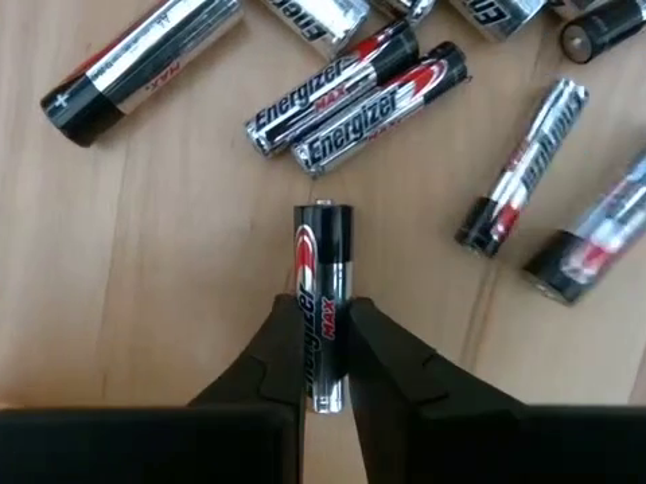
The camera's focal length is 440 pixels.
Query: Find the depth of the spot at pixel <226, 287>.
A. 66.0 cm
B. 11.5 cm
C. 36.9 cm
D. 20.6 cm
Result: B
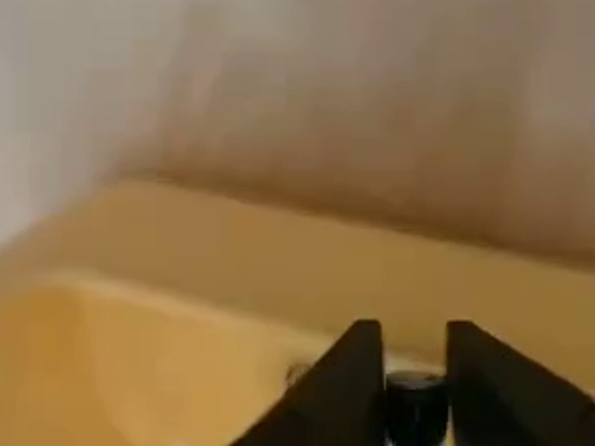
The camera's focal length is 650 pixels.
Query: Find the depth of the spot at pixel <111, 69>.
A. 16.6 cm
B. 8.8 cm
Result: A
